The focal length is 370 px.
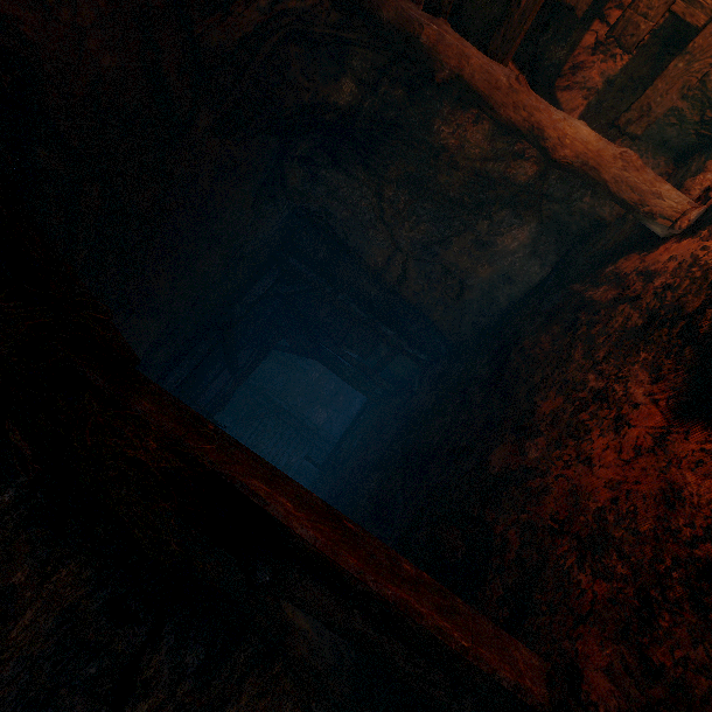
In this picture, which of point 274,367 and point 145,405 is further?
point 274,367

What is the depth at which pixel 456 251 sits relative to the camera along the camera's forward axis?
6332mm

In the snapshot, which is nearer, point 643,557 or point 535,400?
point 643,557

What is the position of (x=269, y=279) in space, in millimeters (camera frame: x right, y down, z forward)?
(-1983, -1732, 8395)

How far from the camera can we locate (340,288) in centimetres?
889

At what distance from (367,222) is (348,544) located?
5931mm

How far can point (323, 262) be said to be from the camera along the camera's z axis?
8.52 metres

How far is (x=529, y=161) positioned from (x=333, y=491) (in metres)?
7.87

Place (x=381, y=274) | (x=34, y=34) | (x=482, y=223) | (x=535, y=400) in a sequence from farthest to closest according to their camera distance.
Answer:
(x=381, y=274) > (x=482, y=223) > (x=535, y=400) > (x=34, y=34)

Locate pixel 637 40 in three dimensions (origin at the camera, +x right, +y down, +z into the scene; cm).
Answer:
(217, -244, 290)

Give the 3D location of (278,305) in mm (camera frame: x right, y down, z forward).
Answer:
(-2171, -1412, 10294)

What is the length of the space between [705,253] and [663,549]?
2.45 metres

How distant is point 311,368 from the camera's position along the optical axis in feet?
55.4

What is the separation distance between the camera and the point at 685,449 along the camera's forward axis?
2.02 meters

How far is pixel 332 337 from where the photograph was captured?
443 inches

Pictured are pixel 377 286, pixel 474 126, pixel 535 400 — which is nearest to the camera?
pixel 535 400

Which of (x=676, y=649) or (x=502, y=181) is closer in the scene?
(x=676, y=649)

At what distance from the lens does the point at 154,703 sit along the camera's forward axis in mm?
1871

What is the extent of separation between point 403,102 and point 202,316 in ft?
16.9

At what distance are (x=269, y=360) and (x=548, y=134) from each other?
44.4ft

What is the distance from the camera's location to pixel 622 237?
437cm

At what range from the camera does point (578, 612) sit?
1.90 meters

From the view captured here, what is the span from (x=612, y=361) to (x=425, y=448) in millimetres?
3104
